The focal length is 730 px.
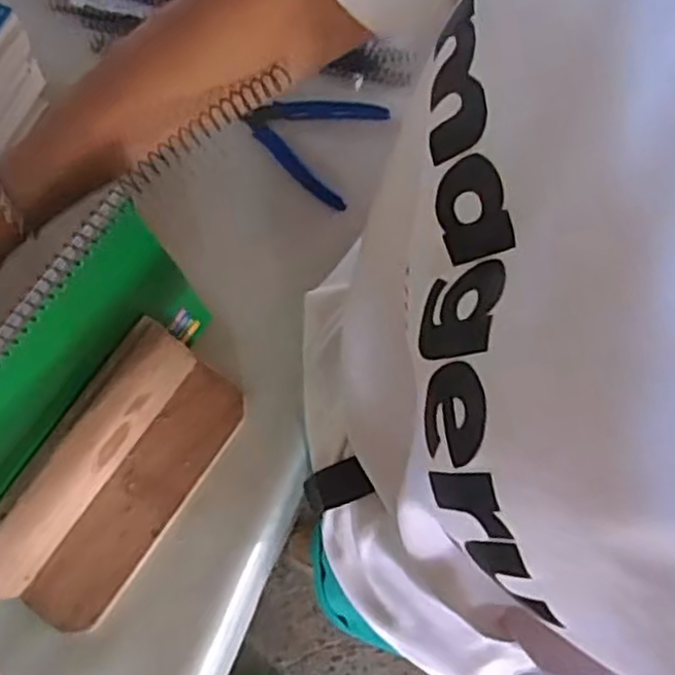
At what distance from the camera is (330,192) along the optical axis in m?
0.56

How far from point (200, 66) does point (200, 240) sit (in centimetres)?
20.0

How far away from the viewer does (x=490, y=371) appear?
0.25 metres

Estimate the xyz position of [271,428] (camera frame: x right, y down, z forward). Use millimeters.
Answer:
(-46, 64, 516)

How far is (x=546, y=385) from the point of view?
22.7 cm

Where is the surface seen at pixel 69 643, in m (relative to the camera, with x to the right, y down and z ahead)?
(-0.173, 0.197, 0.473)

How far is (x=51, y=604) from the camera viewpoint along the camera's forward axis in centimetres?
48.3

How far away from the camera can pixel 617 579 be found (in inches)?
8.47

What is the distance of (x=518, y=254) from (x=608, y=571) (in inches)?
4.16

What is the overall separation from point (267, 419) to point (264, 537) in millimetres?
80

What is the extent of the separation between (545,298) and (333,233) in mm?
328

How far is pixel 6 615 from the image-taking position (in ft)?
1.66

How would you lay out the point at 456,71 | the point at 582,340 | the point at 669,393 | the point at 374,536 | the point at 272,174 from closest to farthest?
1. the point at 669,393
2. the point at 582,340
3. the point at 456,71
4. the point at 374,536
5. the point at 272,174

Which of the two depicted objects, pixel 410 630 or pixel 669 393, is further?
pixel 410 630

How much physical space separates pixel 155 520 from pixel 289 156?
283 millimetres

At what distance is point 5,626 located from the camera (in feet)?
1.65

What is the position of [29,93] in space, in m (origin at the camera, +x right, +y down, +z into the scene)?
(-0.225, -0.178, 0.527)

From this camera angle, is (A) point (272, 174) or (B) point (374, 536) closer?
(B) point (374, 536)

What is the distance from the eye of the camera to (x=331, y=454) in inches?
16.70

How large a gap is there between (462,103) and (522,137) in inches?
1.34

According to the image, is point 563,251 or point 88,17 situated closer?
point 563,251

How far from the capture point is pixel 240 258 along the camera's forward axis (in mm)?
534

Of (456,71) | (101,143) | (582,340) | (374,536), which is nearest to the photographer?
(582,340)
